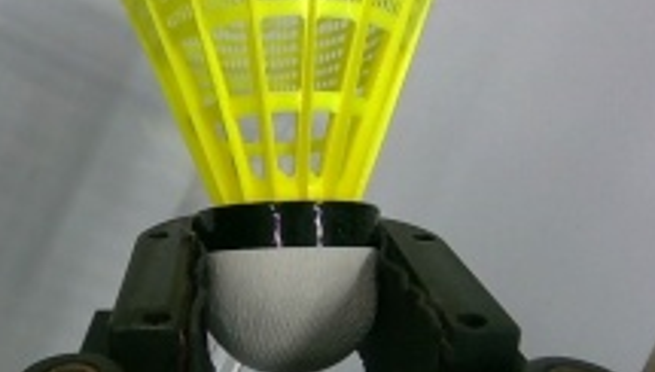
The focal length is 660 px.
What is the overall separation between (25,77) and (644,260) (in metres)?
0.257

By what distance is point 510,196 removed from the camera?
0.917 feet

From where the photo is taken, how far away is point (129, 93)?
0.783 feet

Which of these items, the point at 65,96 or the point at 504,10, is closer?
the point at 65,96

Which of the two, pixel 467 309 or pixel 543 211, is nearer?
pixel 467 309

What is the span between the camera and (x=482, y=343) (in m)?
0.074

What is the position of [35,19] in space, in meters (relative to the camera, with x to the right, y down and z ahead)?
(-0.105, -0.060, 0.230)

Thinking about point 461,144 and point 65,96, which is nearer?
point 65,96

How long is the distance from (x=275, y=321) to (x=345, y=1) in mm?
43

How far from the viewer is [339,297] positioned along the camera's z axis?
93 mm

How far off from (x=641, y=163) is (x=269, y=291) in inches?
9.64

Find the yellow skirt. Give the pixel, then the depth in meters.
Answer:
[278, 32], 0.088 meters

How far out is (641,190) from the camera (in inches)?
11.59

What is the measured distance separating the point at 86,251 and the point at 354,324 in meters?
0.168

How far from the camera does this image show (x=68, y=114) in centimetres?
23.3

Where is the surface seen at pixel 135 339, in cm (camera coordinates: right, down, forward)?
(-2.1, 1.7, 6.9)

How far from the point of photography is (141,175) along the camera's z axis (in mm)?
240

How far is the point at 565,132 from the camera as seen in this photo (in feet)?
0.936
